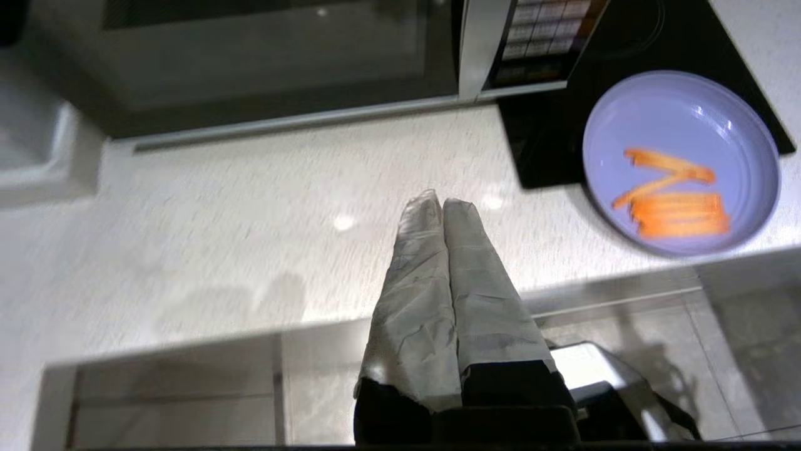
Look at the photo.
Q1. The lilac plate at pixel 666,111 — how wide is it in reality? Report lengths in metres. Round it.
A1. 0.19 m

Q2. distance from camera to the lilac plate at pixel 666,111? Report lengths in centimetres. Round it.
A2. 44 cm

